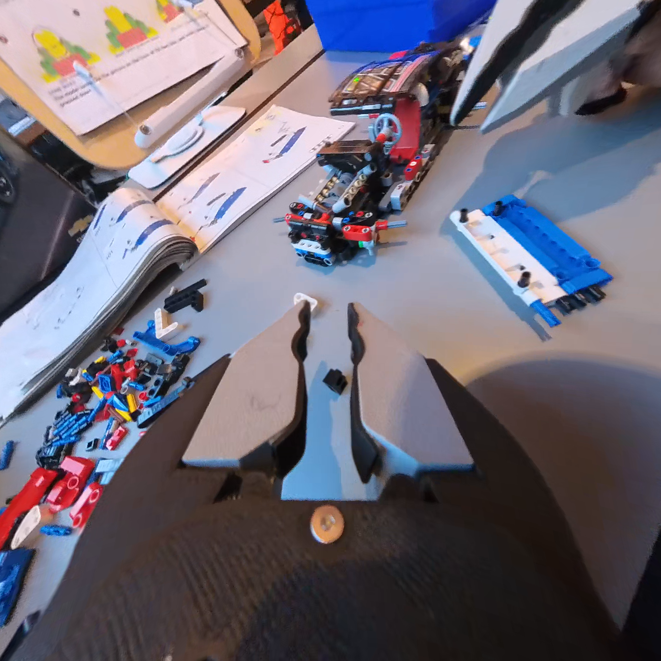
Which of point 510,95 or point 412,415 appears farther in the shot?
point 510,95

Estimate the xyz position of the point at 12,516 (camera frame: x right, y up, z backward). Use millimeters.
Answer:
(-232, -136, -203)

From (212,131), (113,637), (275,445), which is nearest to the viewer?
(113,637)

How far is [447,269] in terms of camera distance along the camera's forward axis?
197 mm

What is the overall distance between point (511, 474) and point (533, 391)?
0.105 m

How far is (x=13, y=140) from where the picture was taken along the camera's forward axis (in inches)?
13.44

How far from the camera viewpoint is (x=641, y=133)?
199 mm

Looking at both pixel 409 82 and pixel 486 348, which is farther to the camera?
pixel 409 82

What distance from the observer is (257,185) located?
1.119 ft

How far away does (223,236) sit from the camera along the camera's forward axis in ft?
1.036

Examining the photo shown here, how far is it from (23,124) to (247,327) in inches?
79.07

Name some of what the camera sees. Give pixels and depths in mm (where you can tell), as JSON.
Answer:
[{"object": "grey table", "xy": [411, 322], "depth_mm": 186}, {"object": "car", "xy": [365, 186], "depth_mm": 235}, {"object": "open instruction booklet", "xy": [179, 221]}, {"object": "panel", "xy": [529, 250], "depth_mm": 176}]

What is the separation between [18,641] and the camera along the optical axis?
0.156 meters

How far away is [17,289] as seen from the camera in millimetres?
407

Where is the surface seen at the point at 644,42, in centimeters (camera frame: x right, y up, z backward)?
(18.6, 17.1, -16.4)

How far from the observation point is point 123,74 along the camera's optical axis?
1.171 feet

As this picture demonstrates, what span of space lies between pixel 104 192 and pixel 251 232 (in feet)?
9.037

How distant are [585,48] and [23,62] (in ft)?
1.737
